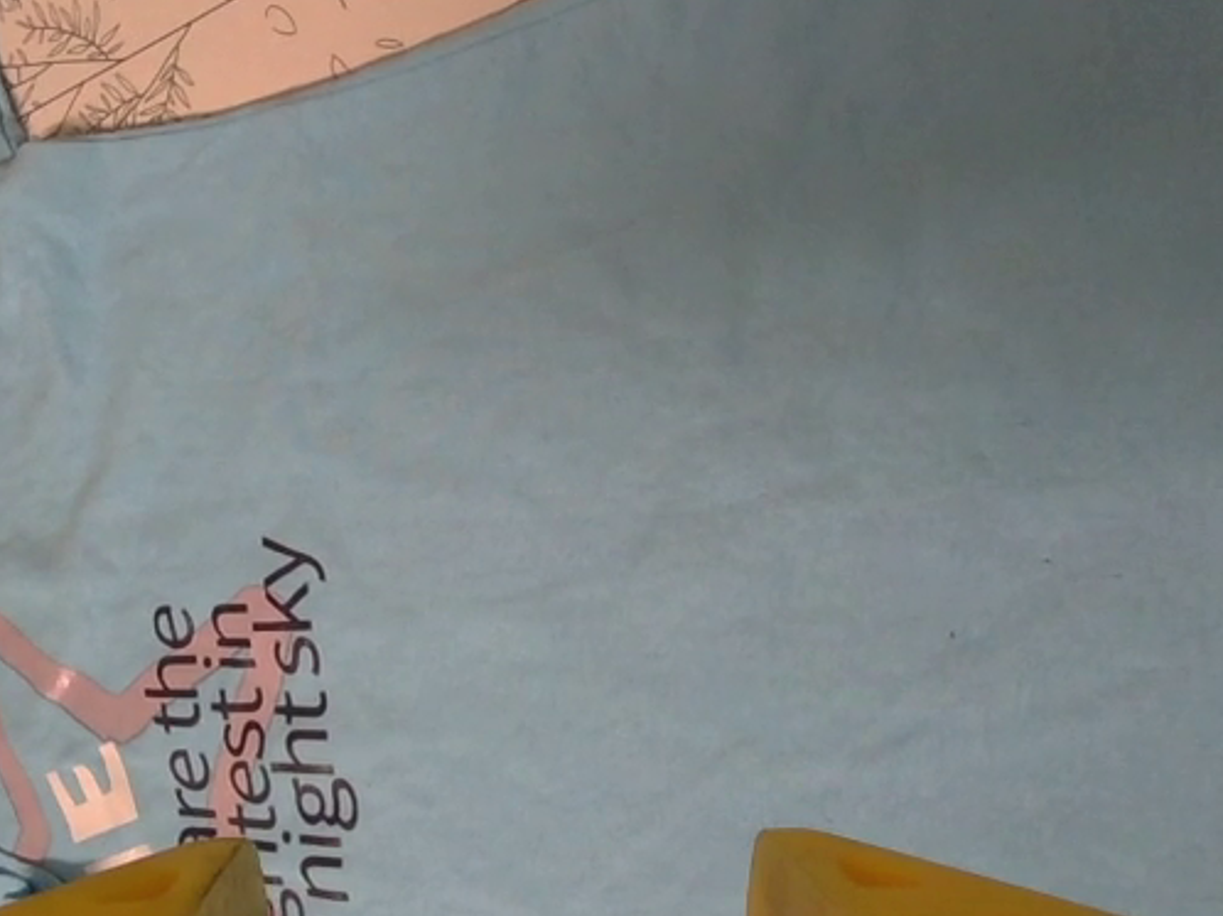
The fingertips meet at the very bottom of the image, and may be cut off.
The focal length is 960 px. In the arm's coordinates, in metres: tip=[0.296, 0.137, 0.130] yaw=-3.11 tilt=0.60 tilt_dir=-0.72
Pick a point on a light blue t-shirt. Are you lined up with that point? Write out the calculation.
Light blue t-shirt: at (529, 462)
Spot straight below the gripper: (753, 658)
Gap right in the image ≈ -0.049 m
Gap up in the image ≈ 0.042 m
Image right, in the arm's axes = (cos(yaw), sin(yaw)) = (cos(-3.11), sin(-3.11)) = (-1.000, -0.032)
Image up, in the arm's axes = (-sin(yaw), cos(yaw)) = (0.032, -1.000)
Move = gap right × image right + gap up × image up = -0.049 × (-1.000, -0.032) + 0.042 × (0.032, -1.000) = (0.050, -0.040) m
New position = tip + move = (0.296, 0.137) + (0.050, -0.040) = (0.346, 0.097) m
Length of the move = √(0.050² + (-0.040)²) = 0.064 m
Lined up (within 0.02 m)? 0.064 ≥ 0.02, so no
